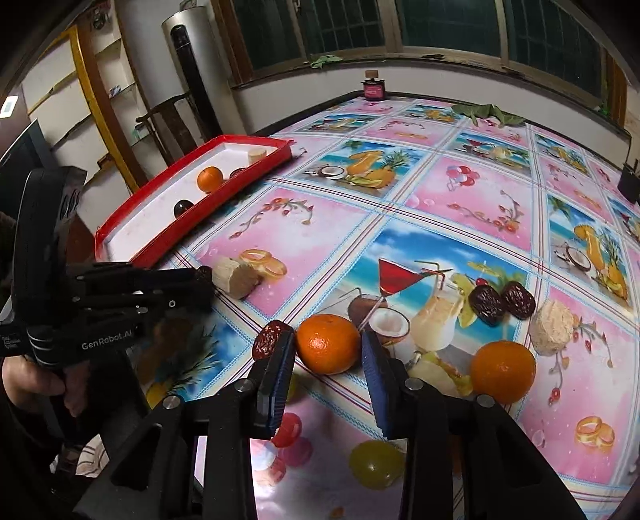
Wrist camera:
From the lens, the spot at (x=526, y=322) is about 12cm away.
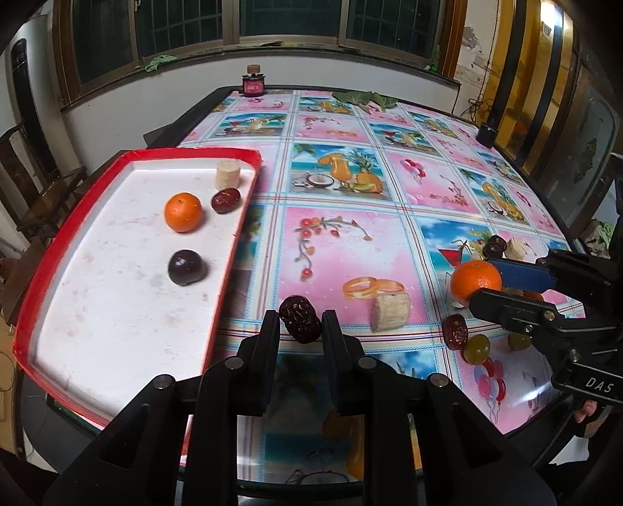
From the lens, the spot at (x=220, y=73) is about 101cm away.
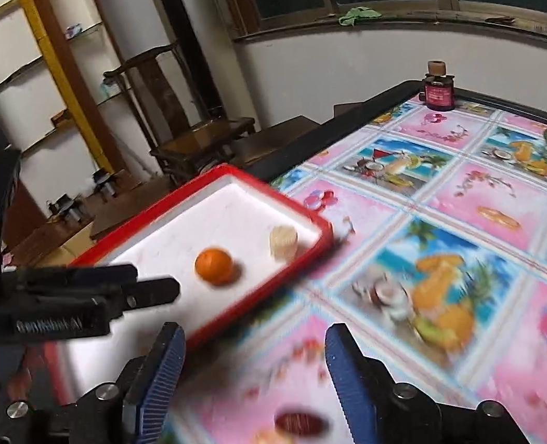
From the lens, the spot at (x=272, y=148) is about 123cm away.
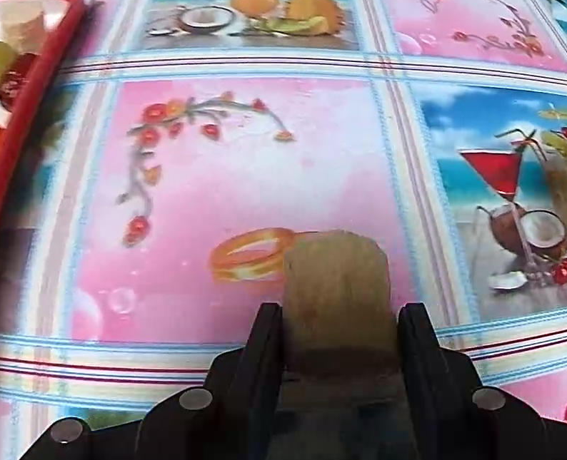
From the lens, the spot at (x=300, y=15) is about 23cm away.
